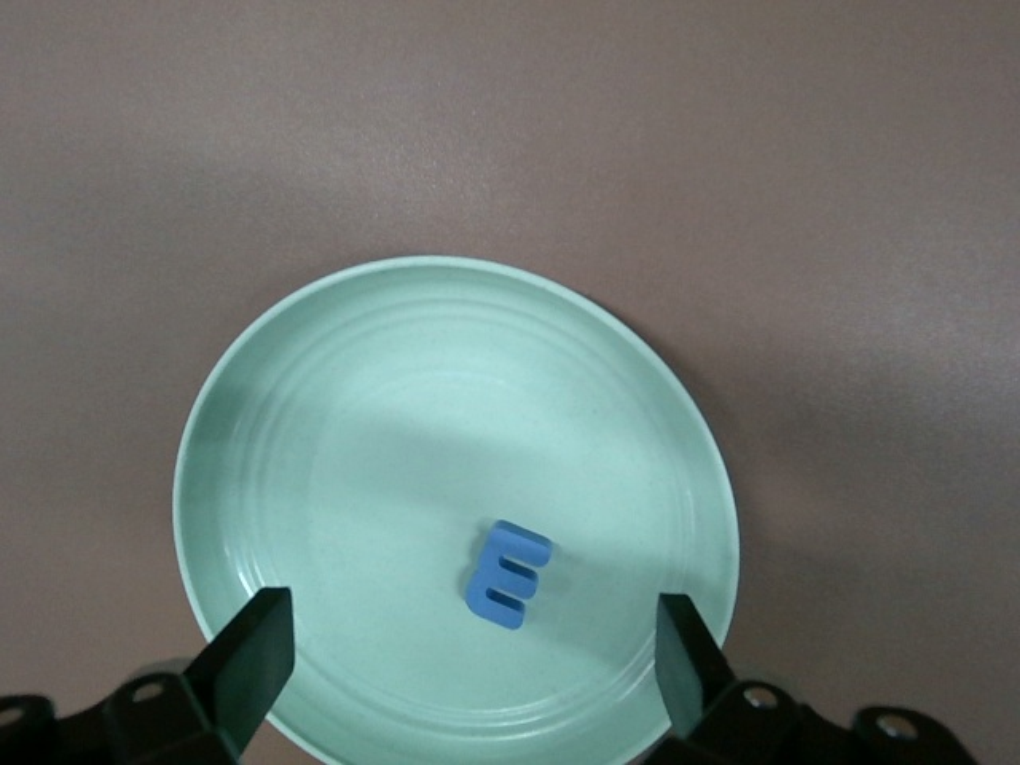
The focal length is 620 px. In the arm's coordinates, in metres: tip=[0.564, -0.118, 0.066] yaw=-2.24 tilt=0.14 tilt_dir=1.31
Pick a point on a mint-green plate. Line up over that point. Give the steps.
Mint-green plate: pixel (416, 402)
Spot straight below the gripper: (509, 535)
Error right in the picture: about -0.034 m
Error up in the picture: about 0.048 m
Picture right, in the arm's axes = (cos(yaw), sin(yaw)) = (cos(-2.24), sin(-2.24)) = (-0.620, -0.784)
Picture up, in the arm's axes = (-sin(yaw), cos(yaw)) = (0.784, -0.620)
Move = error right * picture right + error up * picture up = -0.034 * (-0.620, -0.784) + 0.048 * (0.784, -0.620) = (0.059, -0.003) m
Goal = tip + move = (0.564, -0.118) + (0.059, -0.003) = (0.623, -0.121) m
Length of the move = sqrt(0.059^2 + (-0.003)^2) = 0.059 m
Lined up already (within 0.02 m)? 0.059 >= 0.02, so no
